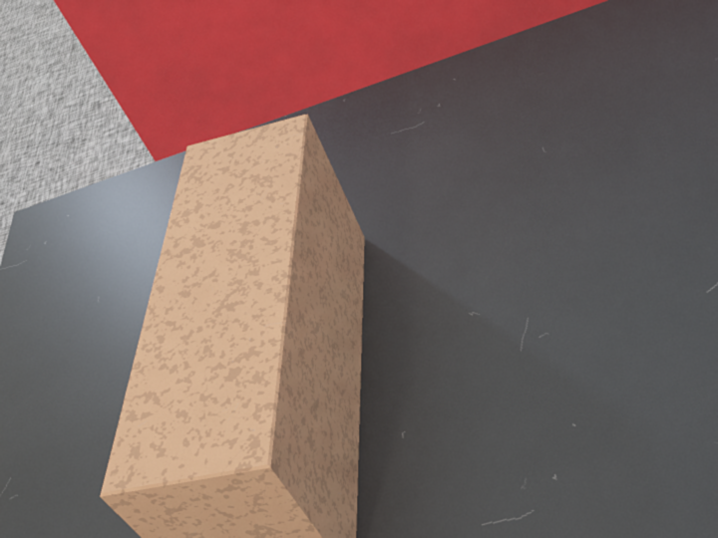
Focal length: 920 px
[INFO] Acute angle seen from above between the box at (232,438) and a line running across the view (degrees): 89
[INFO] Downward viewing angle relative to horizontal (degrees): 42
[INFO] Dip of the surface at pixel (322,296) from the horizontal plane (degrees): 90
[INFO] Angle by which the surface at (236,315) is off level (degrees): 0
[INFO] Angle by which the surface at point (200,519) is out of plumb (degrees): 0
